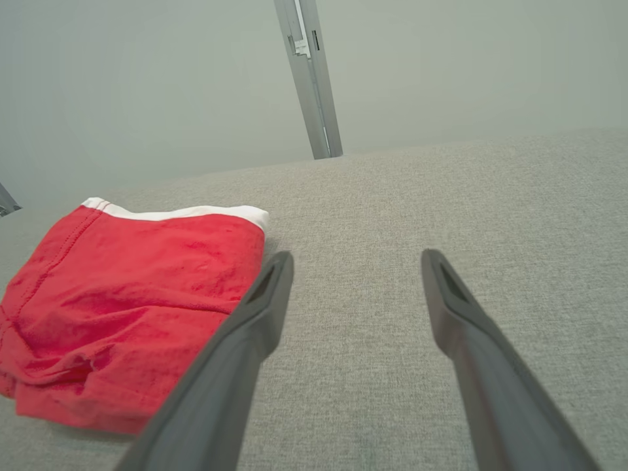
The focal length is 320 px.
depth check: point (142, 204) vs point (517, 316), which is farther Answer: point (142, 204)
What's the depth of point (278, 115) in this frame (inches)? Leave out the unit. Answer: 29.4
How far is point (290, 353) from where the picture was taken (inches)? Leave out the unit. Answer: 8.0
